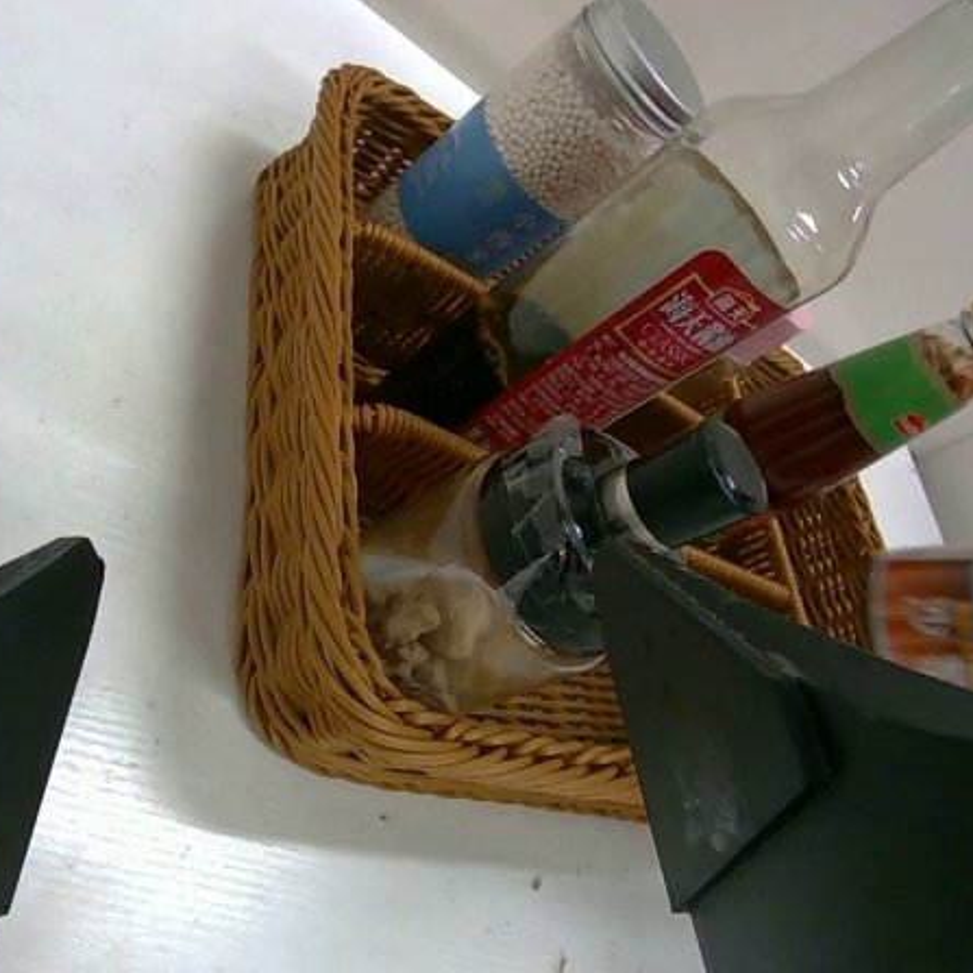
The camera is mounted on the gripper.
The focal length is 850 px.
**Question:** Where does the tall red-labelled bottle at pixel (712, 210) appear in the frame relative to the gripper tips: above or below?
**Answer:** above

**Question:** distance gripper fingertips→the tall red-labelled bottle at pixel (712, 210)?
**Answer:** 165 millimeters

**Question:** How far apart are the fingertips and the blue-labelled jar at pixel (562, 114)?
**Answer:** 217 millimeters

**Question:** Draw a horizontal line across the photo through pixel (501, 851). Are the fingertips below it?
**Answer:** no

